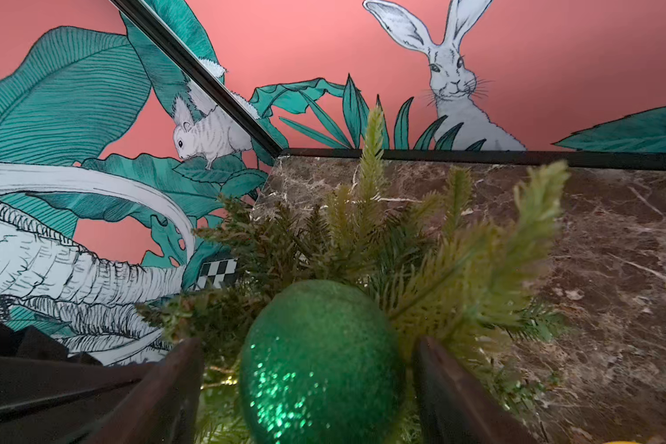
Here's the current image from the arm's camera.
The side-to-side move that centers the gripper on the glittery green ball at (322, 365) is 5 mm to the right.
